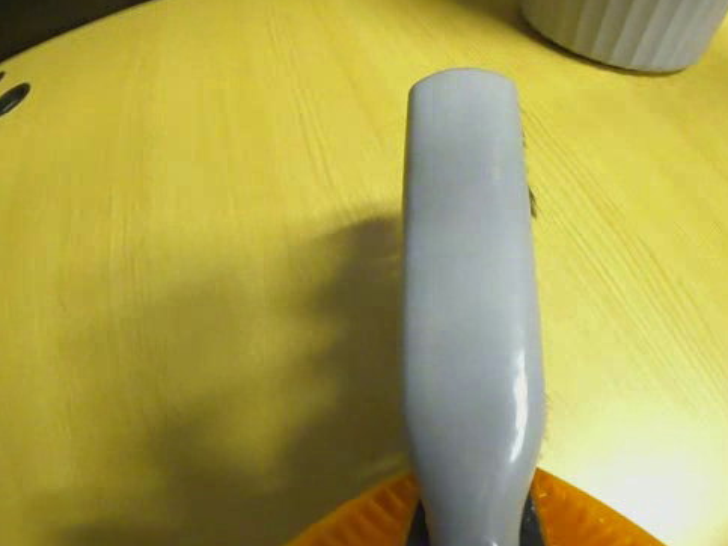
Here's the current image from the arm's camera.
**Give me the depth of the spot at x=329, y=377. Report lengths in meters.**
0.212 meters.

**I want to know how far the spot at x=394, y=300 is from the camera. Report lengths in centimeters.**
22.9 centimeters.

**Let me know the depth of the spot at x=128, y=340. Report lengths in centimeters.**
22.6 centimeters.

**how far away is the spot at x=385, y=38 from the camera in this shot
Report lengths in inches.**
13.6 inches.

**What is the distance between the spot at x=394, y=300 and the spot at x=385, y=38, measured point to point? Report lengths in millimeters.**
253 millimeters.

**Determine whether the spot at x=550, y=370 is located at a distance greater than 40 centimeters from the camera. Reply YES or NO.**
NO.

